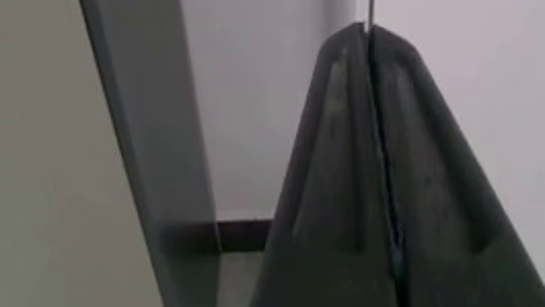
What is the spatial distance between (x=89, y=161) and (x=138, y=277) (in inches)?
5.49

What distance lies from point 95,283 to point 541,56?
16.10 inches

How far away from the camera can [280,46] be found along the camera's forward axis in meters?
0.735

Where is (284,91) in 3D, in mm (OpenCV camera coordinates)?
(15, -72, 777)

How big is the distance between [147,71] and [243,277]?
46.1 cm

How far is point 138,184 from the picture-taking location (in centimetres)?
52.2

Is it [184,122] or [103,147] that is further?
[184,122]

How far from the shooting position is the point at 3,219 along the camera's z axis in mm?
541

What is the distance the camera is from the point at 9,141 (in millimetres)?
484

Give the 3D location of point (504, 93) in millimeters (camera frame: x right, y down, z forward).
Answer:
(161, -41, 456)

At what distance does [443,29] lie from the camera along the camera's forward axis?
0.422 metres

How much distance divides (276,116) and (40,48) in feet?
1.329

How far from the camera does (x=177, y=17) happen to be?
68.9cm

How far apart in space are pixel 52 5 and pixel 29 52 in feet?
0.132

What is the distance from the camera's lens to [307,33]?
2.377 ft

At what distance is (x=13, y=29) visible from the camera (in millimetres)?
420

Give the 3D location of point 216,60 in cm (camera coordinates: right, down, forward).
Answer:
(-6.1, -10.4, 75.0)

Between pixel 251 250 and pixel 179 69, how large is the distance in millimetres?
363

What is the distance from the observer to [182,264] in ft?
2.196
